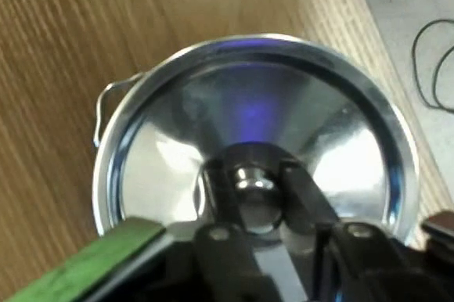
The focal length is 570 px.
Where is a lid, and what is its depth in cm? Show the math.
Location: (268, 89)
Edges: (105, 132), (412, 139)
Size in the image = √((412 − 105)² + (139 − 132)²) = 307 px
Real size ≈ 9.9 cm
Distance = focal length × real size ÷ size in the image = 570 × 9.9 ÷ 307 = 18.4 cm
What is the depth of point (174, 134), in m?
0.190
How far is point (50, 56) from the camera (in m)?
0.243
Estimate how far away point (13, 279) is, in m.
0.250
